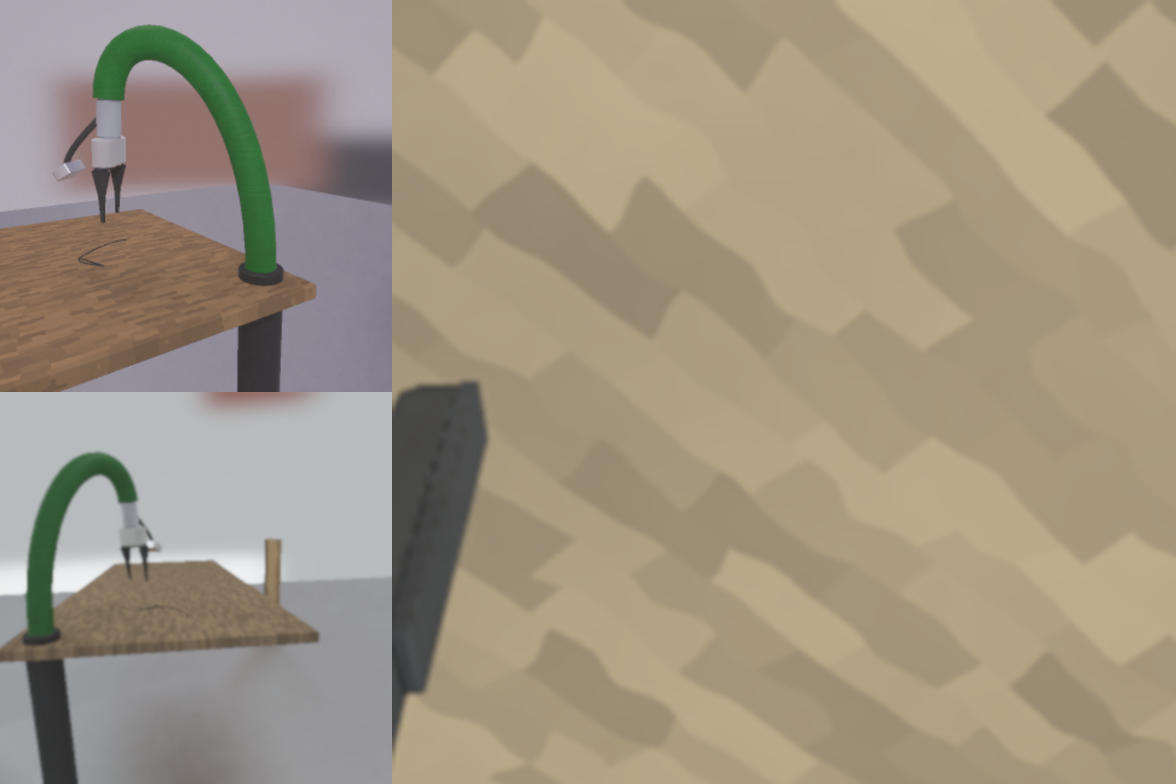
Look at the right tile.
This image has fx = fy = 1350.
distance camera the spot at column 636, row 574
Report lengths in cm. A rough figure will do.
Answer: 28cm.
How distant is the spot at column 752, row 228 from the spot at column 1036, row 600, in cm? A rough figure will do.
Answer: 11cm.
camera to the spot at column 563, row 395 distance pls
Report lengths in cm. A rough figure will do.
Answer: 25cm.
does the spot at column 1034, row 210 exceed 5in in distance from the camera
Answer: Yes.
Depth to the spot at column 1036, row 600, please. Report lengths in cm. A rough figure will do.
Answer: 29cm.
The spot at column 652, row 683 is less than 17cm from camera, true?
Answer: No.
